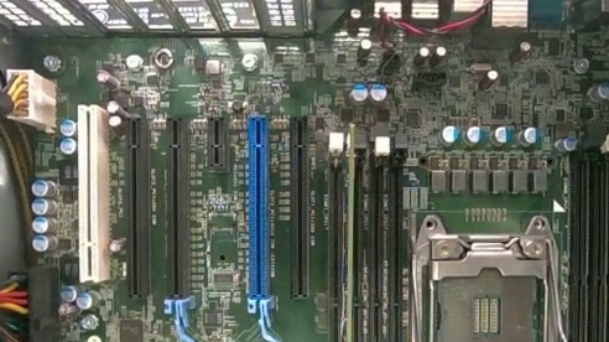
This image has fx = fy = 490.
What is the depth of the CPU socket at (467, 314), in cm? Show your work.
Physical size ≈ 7.9 cm
Edges: (409, 315), (560, 313)
Size in pixels = sqrt((560 - 409)^2 + (315 - 313)^2) = 151 px
Depth = focal length * physical size / size in pixels = 490 * 7.9 / 151 = 25.6 cm
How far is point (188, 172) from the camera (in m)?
0.247
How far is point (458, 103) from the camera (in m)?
0.250
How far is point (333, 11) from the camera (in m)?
0.246
